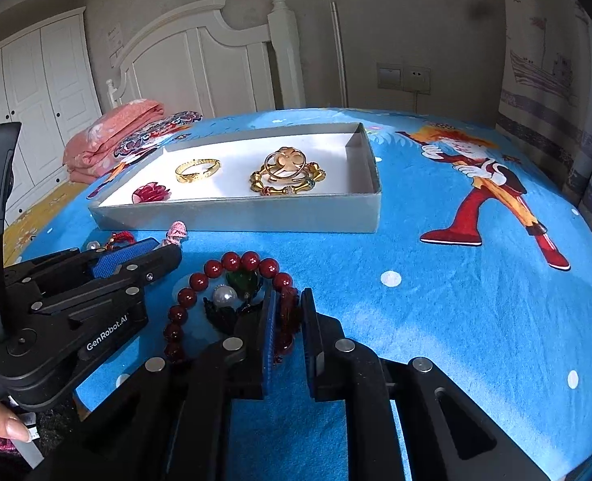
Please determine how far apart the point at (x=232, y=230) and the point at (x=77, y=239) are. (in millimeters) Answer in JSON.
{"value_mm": 224}
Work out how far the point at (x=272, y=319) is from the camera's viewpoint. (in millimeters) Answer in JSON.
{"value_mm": 90}
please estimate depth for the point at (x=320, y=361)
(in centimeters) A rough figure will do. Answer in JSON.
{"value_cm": 7}
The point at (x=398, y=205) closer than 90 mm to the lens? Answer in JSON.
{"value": false}
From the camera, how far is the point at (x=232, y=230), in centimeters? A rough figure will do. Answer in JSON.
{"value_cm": 19}
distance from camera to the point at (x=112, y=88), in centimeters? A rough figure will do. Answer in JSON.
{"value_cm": 122}
